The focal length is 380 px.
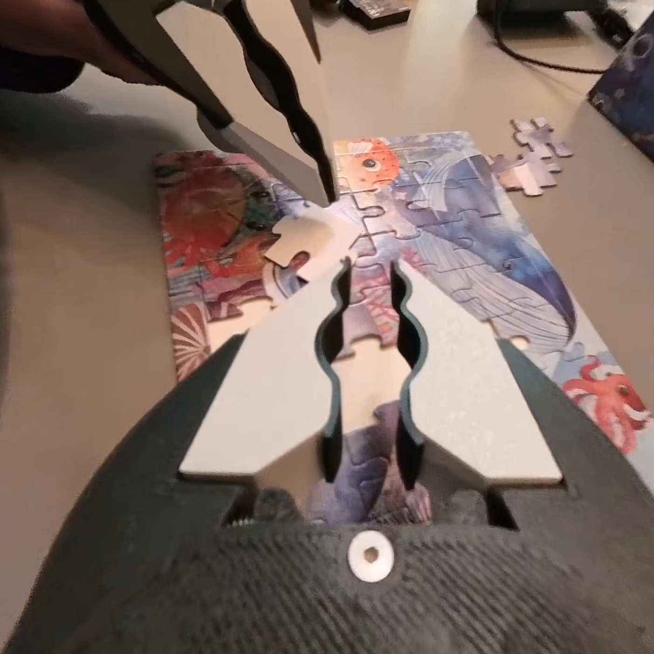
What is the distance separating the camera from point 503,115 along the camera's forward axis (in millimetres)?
280

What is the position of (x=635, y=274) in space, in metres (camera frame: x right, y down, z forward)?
(0.200, -0.034, 0.217)

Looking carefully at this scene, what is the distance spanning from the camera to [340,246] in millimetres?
211

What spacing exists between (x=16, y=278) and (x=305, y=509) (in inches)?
6.59

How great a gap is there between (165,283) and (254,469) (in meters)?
0.150

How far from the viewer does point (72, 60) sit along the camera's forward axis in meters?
0.214

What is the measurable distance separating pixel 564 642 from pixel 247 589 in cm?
3.8

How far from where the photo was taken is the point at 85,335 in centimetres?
18.1

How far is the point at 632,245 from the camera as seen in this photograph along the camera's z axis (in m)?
0.227

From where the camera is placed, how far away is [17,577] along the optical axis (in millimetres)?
145

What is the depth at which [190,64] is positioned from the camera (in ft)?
0.468

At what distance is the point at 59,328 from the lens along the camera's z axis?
0.182 metres

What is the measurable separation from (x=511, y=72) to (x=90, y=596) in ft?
1.380

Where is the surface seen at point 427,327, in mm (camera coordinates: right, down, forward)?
(27, 0, 95)

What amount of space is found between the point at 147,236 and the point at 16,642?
18.2 cm

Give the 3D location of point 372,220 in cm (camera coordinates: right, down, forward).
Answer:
(2.9, -6.5, 22.0)

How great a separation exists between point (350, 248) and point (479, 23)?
332 mm

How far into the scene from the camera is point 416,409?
0.075 meters
